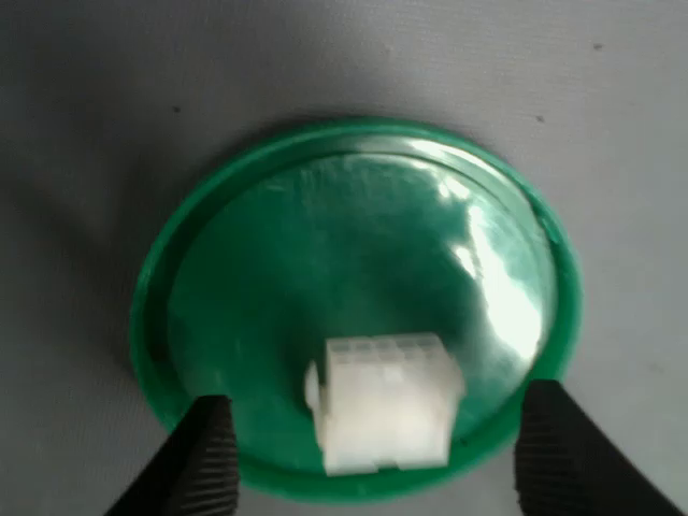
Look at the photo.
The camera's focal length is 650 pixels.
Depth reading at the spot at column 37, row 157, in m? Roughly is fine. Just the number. 0.11
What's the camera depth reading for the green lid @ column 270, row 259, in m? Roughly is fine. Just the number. 0.12
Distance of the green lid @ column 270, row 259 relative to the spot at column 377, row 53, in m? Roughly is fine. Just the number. 0.04
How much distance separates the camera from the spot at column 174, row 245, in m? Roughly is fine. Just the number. 0.12
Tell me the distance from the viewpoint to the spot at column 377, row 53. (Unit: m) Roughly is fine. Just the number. 0.11
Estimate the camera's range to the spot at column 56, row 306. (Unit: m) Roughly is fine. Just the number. 0.13
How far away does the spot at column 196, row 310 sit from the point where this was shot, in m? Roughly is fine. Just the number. 0.13
